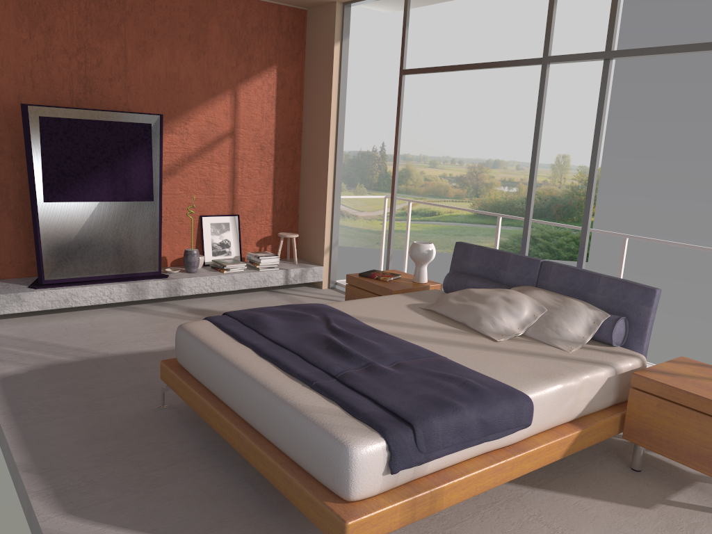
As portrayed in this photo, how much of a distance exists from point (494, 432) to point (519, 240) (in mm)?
21954

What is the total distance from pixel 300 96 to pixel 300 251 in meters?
1.83

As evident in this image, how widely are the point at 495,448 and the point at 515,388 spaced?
0.32 meters

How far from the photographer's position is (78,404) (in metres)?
3.84

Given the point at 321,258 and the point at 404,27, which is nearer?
the point at 404,27

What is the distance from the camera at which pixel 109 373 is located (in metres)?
4.35

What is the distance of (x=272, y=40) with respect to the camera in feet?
22.4

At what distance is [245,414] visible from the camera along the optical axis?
3.01 m

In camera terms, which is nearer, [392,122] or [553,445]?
[553,445]

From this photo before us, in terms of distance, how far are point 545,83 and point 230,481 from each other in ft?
11.9

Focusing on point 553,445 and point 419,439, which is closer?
point 419,439

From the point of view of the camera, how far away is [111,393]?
4.03 metres

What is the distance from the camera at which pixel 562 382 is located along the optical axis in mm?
3146

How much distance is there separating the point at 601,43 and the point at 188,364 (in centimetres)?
2294

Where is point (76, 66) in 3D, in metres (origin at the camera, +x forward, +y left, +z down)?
(5.72, 2.59, -1.86)

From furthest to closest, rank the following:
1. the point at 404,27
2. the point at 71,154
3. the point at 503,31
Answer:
the point at 503,31
the point at 404,27
the point at 71,154

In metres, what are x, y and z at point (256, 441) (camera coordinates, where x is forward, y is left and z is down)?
(2.87, 0.47, 0.81)

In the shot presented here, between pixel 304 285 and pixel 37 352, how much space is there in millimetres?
3244

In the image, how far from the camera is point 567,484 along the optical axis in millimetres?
3251

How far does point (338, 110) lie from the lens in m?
6.83

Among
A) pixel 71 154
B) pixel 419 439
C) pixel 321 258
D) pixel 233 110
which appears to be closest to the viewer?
pixel 419 439

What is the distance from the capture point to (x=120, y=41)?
5905 mm

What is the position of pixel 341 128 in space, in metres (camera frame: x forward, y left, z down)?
(6.89, 0.16, -1.55)
